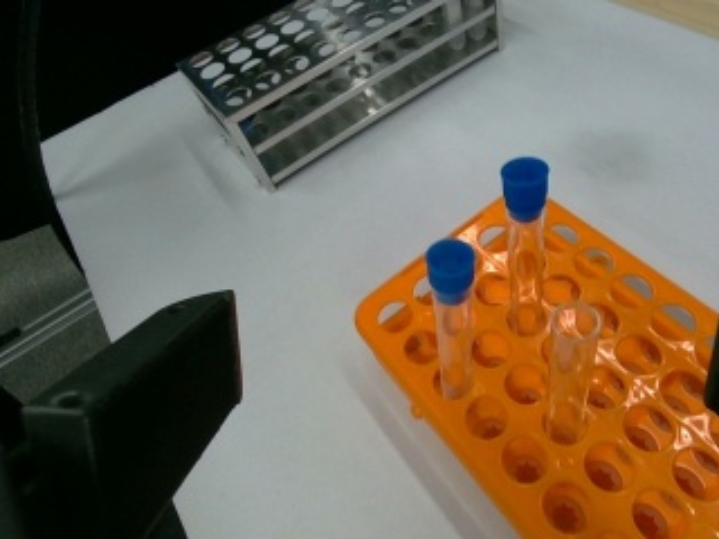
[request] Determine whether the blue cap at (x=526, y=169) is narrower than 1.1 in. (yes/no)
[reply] Yes
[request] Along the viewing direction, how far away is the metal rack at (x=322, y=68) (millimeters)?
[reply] 342 mm
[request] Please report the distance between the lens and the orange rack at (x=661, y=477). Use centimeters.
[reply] 17.9 cm
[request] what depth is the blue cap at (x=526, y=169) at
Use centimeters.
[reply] 16.7 cm
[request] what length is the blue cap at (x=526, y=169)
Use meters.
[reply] 0.022 m
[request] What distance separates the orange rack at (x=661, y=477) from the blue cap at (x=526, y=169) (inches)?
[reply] 4.9 in
